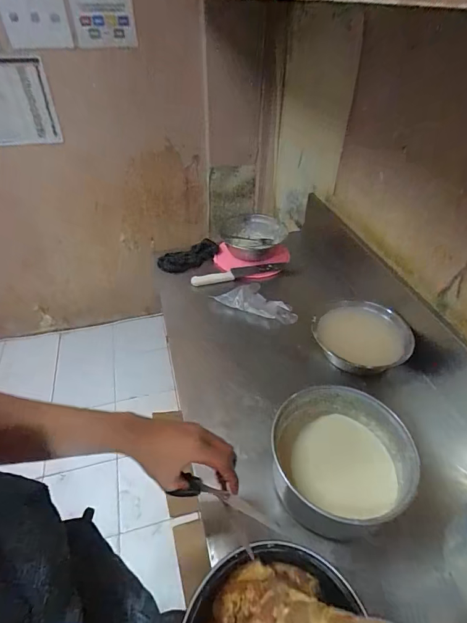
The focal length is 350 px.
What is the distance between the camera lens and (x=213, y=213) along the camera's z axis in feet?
6.25

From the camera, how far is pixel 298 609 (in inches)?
16.95

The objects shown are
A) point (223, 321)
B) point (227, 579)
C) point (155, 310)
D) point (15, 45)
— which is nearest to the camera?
point (227, 579)

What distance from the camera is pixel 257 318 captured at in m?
1.01

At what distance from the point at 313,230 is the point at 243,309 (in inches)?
19.42

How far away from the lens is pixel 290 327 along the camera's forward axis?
993 mm

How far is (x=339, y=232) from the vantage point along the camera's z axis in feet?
3.92

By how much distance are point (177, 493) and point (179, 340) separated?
2.350 feet

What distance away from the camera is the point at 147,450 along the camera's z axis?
0.45 m

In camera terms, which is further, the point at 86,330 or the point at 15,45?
the point at 86,330

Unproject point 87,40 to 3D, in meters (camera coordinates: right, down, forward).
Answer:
(-0.575, -1.067, 1.386)

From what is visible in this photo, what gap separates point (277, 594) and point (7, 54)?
6.022ft

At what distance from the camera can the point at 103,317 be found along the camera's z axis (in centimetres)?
224.1

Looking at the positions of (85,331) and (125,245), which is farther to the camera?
(85,331)

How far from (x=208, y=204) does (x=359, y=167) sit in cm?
106.1

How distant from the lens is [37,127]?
150.1cm

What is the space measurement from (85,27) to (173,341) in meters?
1.24

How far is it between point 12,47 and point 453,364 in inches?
71.45

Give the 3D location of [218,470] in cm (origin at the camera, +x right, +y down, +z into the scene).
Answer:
(-2.0, 20.8, 46.1)

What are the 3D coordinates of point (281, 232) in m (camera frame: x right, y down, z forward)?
(0.169, -0.280, 1.240)

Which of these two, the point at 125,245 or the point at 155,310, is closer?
the point at 125,245

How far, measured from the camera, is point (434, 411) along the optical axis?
812mm

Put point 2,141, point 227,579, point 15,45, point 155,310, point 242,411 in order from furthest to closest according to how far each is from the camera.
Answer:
point 155,310, point 2,141, point 15,45, point 242,411, point 227,579
